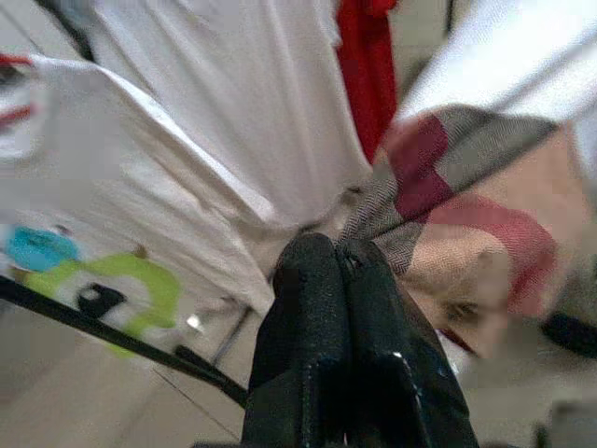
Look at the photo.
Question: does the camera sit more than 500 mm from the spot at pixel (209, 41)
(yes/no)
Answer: Yes

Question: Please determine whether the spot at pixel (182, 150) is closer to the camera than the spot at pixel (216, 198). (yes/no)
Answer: Yes

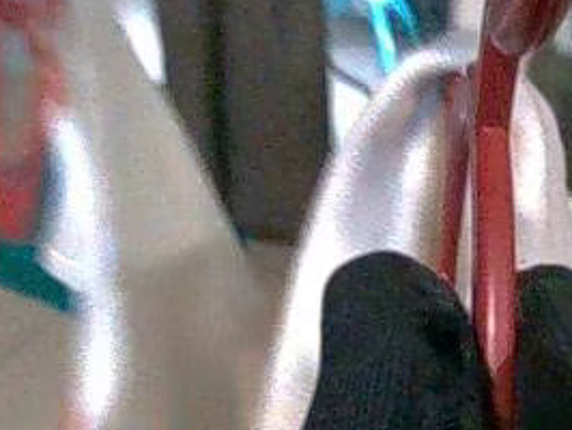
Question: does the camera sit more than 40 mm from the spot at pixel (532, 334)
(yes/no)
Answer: Yes

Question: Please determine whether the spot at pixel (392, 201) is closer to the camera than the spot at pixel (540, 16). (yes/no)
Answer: No

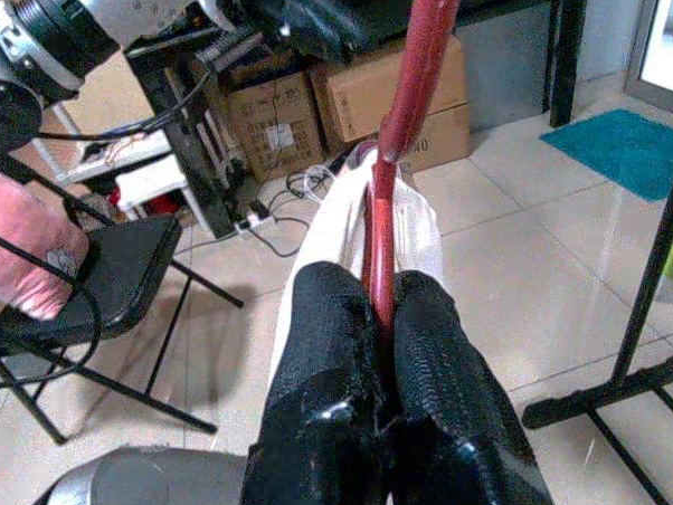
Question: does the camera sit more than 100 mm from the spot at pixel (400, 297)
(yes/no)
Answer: No

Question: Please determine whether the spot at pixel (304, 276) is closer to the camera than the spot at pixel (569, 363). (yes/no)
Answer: Yes

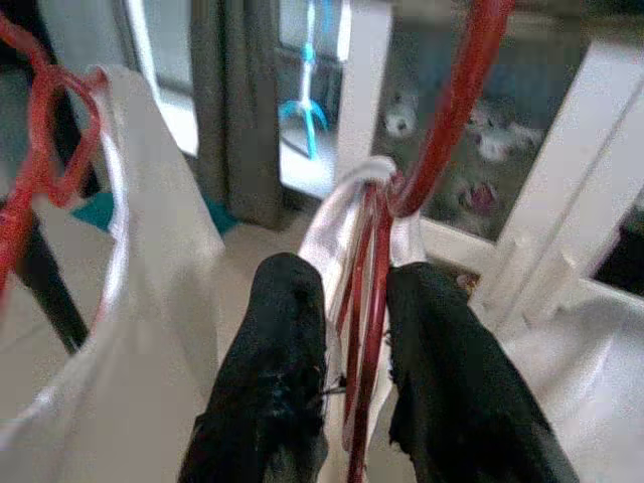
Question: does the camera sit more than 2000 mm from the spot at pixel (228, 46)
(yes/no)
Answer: No

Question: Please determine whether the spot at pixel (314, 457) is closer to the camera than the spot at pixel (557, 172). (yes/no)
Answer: Yes

